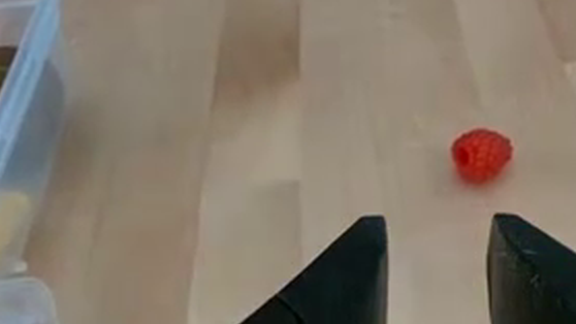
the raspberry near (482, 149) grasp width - 2.5 cm
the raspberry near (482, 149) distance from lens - 29.4 cm
